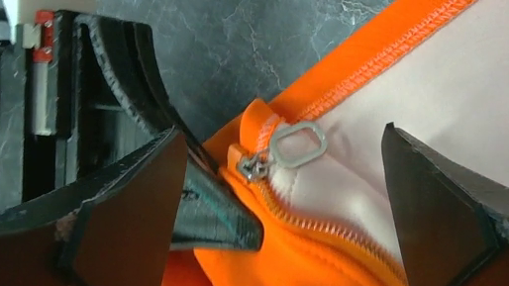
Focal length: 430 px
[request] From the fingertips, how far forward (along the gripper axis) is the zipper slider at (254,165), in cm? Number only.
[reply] 0.7
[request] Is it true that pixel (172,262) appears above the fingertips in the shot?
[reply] no
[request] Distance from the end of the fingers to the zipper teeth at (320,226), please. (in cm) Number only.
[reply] 4.2
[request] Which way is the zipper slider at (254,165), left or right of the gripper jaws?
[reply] left
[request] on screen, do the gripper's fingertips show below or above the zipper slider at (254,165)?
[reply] above
